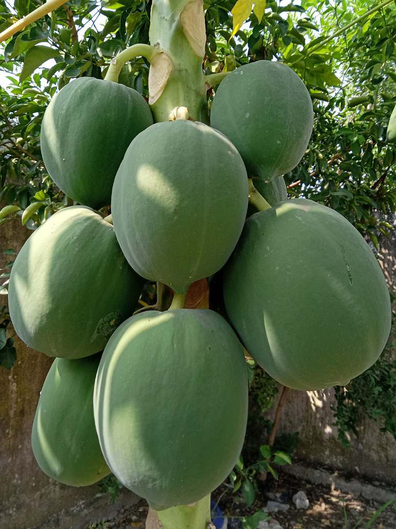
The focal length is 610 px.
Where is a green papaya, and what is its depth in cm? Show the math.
Position in the image: (171, 404)
Opposite edges: (165, 507), (179, 309)
Span in pixels = √((179 - 165)² + (507 - 309)²) = 198 px
Physical span ≈ 19.0 cm
Distance = focal length × physical span / span in pixels = 610 × 19.0 / 198 = 58.5 cm
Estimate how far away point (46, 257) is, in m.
0.65
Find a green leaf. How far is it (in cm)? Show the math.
Position in the image: (36, 59)
Opposite edges: (19, 76), (51, 47)
Span in pixels = √((51 - 19)² + (76 - 47)²) = 43 px
Physical span ≈ 6.6 cm
Distance = focal length × physical span / span in pixels = 610 × 6.6 / 43 = 93.6 cm
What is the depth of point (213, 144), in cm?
60.6
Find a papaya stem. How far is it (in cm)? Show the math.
Position in the image: (129, 57)
Opposite edges: (104, 77), (154, 46)
Span in pixels = √((154 - 104)² + (77 - 46)²) = 59 px
Physical span ≈ 7.0 cm
Distance = focal length × physical span / span in pixels = 610 × 7.0 / 59 = 72.4 cm
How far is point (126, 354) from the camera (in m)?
0.60
